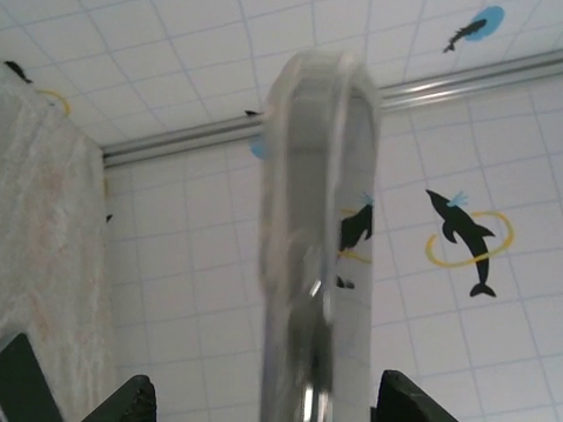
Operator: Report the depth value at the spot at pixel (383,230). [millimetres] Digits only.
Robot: 746
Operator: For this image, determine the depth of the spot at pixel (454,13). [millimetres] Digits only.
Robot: 639
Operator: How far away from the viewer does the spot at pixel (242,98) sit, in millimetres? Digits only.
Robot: 743
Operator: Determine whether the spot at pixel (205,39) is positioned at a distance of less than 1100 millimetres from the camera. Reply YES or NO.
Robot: YES
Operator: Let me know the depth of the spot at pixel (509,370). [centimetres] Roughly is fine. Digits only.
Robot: 67
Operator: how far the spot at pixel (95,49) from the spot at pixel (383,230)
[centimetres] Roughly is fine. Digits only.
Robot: 49
